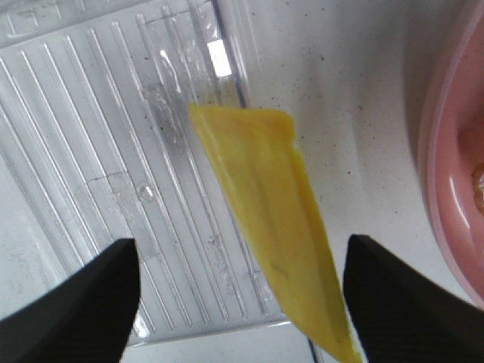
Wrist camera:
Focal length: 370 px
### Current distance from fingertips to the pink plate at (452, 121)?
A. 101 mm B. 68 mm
A

